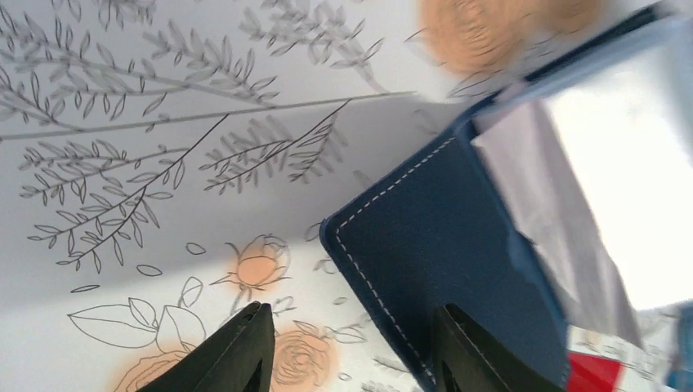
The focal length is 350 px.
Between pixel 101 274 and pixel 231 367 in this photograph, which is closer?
pixel 231 367

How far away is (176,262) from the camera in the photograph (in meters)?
0.114

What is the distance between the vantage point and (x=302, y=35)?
0.376 feet

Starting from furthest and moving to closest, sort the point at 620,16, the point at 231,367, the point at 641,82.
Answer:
the point at 620,16
the point at 641,82
the point at 231,367

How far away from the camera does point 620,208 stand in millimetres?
111

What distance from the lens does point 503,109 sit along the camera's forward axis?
116 mm

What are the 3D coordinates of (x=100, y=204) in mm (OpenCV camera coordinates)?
(-75, 3, 107)

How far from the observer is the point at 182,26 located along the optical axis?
106 mm

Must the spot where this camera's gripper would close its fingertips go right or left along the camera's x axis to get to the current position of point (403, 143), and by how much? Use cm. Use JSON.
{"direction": "right", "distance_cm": 1.8}

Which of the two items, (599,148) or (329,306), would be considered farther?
(329,306)

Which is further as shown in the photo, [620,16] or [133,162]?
[620,16]

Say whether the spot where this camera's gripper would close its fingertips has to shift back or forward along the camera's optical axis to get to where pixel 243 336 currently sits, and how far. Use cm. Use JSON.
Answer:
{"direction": "back", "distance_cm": 2.0}

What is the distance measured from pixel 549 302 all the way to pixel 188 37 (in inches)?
6.18

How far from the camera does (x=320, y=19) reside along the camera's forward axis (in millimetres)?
115

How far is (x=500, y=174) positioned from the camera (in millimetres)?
126

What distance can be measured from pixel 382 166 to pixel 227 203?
0.177 feet

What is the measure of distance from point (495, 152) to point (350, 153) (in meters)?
0.050

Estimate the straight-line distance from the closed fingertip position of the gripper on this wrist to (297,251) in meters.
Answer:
0.037

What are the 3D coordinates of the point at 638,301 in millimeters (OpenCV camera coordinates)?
(97, 36, 117)

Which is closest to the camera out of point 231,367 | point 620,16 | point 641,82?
point 231,367

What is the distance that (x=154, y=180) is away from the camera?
0.359ft

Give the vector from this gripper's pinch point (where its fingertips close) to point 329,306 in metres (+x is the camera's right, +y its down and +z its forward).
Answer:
(-0.008, 0.006, 0.032)

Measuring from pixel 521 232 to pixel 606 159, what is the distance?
0.038 m

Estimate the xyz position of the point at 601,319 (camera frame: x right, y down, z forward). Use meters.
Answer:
(0.092, 0.045, 0.127)

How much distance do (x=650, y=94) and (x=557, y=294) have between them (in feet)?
0.249

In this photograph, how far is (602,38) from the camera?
0.461 ft

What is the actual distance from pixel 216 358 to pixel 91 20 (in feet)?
0.332
